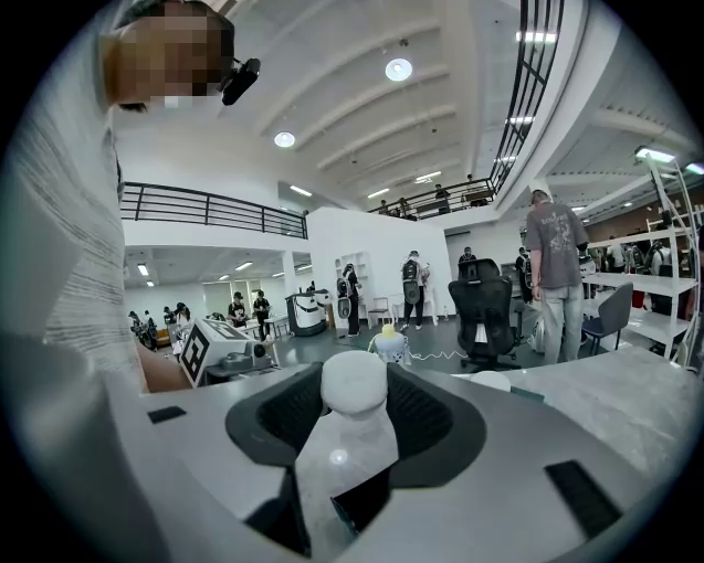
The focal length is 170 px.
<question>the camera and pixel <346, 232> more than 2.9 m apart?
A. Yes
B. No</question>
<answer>A.</answer>
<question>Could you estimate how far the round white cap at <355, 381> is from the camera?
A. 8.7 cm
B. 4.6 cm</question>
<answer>A.</answer>
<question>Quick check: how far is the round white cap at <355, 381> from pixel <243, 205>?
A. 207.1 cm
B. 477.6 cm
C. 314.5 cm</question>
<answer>B.</answer>
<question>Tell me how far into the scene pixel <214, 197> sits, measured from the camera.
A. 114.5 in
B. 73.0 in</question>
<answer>A.</answer>
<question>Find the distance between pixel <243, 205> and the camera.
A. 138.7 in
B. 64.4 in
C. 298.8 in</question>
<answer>A.</answer>
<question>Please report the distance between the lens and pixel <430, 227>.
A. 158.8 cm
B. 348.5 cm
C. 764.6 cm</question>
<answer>B.</answer>
